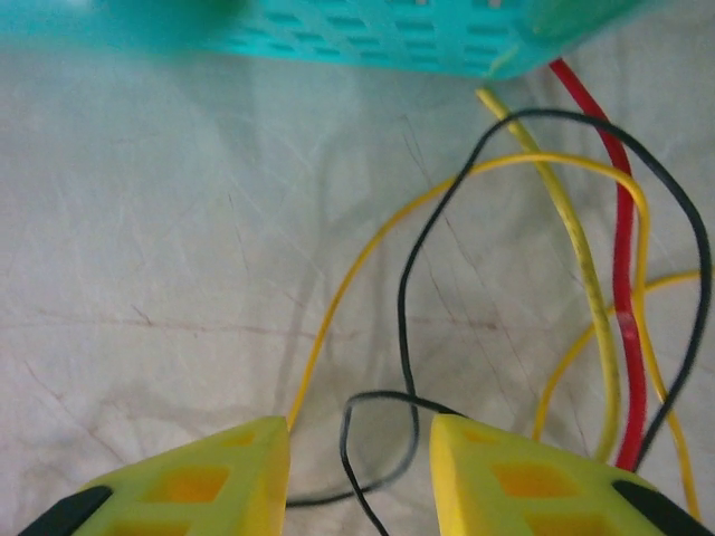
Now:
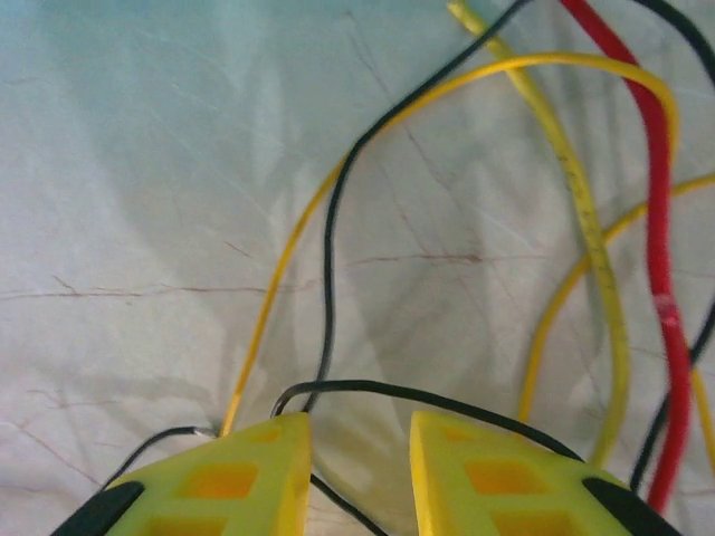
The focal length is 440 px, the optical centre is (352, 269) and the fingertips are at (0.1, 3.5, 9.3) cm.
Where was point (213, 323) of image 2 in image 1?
[268, 359]
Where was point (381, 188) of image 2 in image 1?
[419, 262]
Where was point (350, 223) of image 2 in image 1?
[390, 287]
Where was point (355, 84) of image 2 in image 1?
[404, 175]
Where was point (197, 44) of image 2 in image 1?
[276, 128]
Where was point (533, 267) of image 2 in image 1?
[540, 338]
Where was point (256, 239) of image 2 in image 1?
[311, 292]
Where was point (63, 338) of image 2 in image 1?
[135, 360]
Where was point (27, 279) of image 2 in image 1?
[109, 307]
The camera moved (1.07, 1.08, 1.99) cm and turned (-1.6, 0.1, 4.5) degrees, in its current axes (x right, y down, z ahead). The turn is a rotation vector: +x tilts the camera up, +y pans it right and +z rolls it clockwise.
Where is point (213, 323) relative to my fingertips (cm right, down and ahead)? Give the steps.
Same point in image 1: (268, 359)
Lens distortion: small
Corrected for the turn = (268, 359) rotated by (1.6, -0.1, -4.5) degrees = (274, 353)
Shift in x = 274 - 213 = 61 px
Pixels from centre = 274 - 352 = -78 px
Depth = (focal length · move right - pixels from centre · move ahead) / shift = (440 · 1.07 - (-78) · 1.99) / 61 = (470.8 - (-155.22)) / 61 = 626.02 / 61 = 10.3 cm
Right of the camera = (x - centre x) · depth / focal length = (213 - 352) · 10.3 / 440 = -3.3 cm
Down from the camera = (y - centre y) · depth / focal length = (323 - 269) · 10.3 / 440 = 1.3 cm
From the fingertips = (right, down, depth) - fingertips = (-3.3, 1.3, 10.3) - (0.1, 3.5, 9.3) = (-3.4, -2.2, 1.0) cm
Between the fingers? no
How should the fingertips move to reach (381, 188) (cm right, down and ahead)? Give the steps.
Same point in image 1: (419, 262)
Lens distortion: small
Corrected for the turn = (419, 262) rotated by (1.6, -0.1, -4.5) degrees = (417, 245)
Shift in y = 245 - 188 = 57 px
Pixels from centre = 245 - 269 = -24 px
Depth = (focal length · move down - pixels from centre · move ahead) / shift = (440 · 1.08 - (-24) · 1.99) / 57 = (475.2 - (-47.76)) / 57 = 522.96 / 57 = 9.2 cm
Right of the camera = (x - centre x) · depth / focal length = (381 - 352) · 9.2 / 440 = 0.6 cm
Down from the camera = (y - centre y) · depth / focal length = (188 - 269) · 9.2 / 440 = -1.7 cm
From the fingertips = (right, down, depth) - fingertips = (0.6, -1.7, 9.2) - (0.1, 3.5, 9.3) = (0.5, -5.2, -0.1) cm
Between the fingers? no
